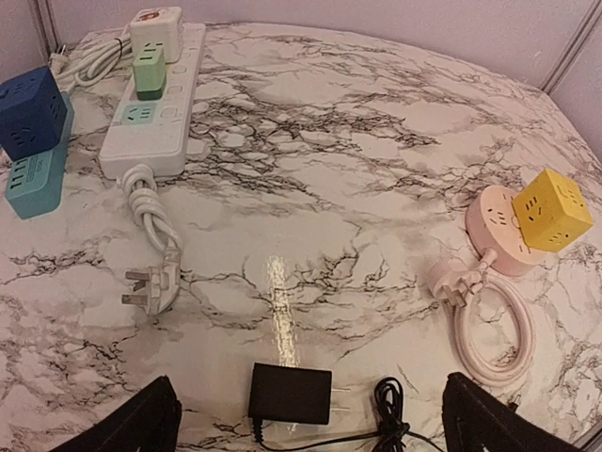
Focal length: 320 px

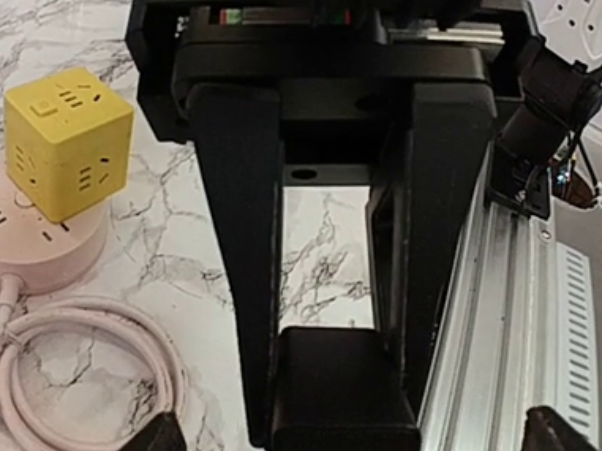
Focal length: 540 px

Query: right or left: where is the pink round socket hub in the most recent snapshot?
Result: left
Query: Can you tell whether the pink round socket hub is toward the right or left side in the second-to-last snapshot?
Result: right
